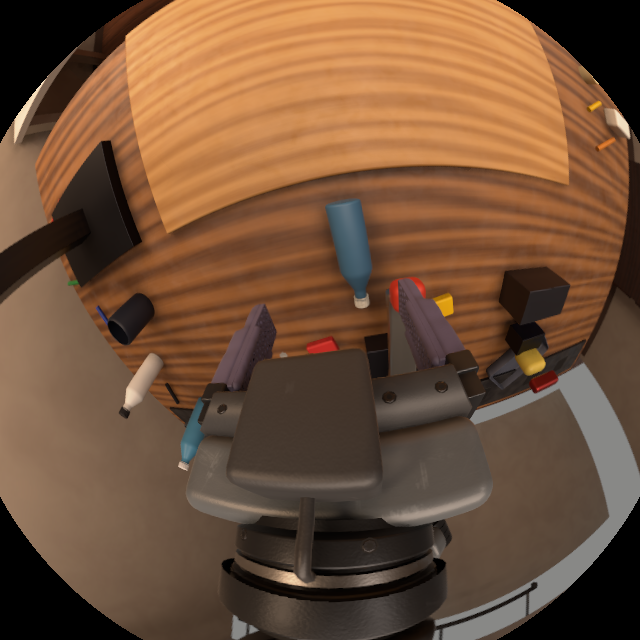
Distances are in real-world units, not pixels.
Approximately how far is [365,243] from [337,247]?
0.041 meters

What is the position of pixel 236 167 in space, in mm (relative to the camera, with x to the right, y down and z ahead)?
(-125, -229, 259)

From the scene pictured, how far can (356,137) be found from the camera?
231 millimetres

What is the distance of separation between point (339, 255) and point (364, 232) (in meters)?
0.051

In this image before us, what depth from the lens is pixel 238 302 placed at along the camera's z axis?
0.421 m

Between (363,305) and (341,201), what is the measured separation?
17.4cm

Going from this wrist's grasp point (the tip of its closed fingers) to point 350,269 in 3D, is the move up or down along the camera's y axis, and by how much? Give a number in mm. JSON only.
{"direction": "up", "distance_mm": 66}

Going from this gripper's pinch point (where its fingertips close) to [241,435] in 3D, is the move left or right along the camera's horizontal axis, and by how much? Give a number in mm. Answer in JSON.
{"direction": "left", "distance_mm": 26}

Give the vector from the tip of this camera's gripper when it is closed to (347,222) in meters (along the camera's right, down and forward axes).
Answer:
(0.028, -0.122, 0.118)

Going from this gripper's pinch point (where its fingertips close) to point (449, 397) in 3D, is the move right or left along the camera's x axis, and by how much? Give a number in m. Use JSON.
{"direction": "right", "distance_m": 0.031}

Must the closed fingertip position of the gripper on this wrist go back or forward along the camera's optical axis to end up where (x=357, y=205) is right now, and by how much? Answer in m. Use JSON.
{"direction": "forward", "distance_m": 0.110}

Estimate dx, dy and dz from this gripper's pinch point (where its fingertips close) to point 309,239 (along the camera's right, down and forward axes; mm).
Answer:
(-27, -122, 185)

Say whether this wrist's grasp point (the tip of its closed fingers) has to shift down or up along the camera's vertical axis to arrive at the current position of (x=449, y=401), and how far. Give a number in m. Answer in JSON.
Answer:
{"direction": "down", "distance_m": 0.034}

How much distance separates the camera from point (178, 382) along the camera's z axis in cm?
61.6

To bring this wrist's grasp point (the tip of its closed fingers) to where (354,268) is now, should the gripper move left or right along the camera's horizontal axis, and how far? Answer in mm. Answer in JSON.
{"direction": "right", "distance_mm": 41}

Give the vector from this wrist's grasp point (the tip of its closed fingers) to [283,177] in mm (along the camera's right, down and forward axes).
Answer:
(-62, -198, 114)

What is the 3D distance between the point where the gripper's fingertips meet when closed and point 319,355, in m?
0.104

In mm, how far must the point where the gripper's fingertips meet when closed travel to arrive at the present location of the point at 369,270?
193

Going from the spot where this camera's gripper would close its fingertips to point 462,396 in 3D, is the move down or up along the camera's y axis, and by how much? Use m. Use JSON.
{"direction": "down", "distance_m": 0.033}

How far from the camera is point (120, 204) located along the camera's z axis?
263mm
